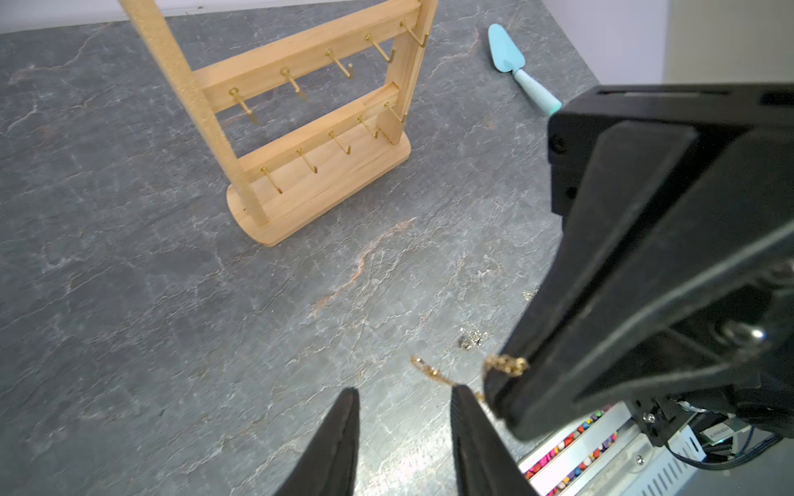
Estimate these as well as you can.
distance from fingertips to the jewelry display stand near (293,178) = 32.4 cm.
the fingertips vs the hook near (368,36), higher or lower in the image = Lower.
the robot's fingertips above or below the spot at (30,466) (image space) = Above.
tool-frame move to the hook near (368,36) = 2.7 cm left; 12.8 cm up; 22.4 cm forward.
